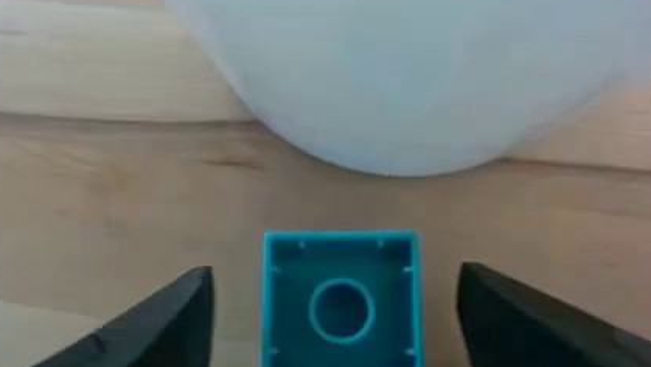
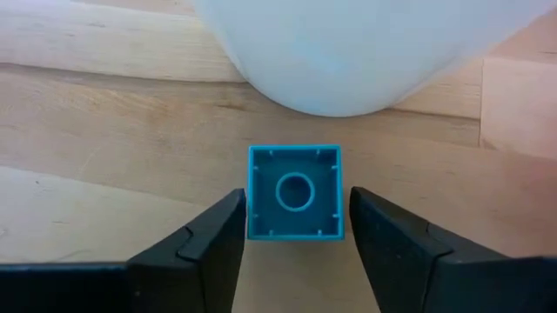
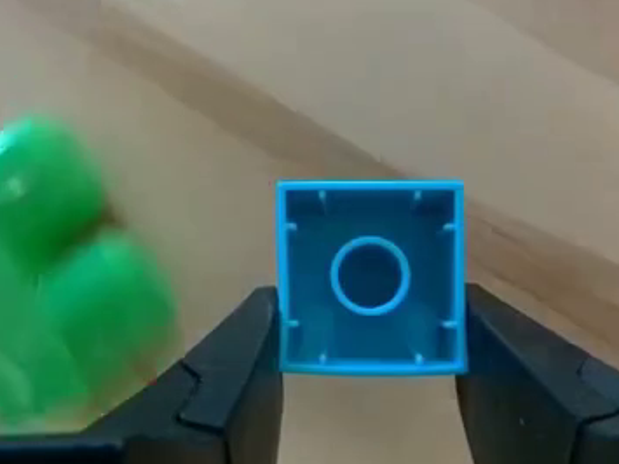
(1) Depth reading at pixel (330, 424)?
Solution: 14 cm
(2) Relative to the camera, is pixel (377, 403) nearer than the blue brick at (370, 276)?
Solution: no
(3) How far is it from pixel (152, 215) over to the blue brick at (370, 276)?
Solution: 7 cm
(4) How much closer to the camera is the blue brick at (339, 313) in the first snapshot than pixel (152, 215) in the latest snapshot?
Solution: 4 cm
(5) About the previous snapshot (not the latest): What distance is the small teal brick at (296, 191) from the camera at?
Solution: 10 cm
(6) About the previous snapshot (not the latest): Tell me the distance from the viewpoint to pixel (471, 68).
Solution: 13 cm
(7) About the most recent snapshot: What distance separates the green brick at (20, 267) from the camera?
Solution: 12 cm
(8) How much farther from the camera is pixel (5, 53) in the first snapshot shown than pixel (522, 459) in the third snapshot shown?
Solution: 7 cm
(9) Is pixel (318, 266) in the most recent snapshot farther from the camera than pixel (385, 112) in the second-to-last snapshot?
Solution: no
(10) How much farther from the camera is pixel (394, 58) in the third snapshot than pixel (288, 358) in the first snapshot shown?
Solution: 4 cm
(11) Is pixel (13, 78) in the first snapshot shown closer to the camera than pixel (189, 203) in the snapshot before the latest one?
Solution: no
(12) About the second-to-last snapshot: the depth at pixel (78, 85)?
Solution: 13 cm
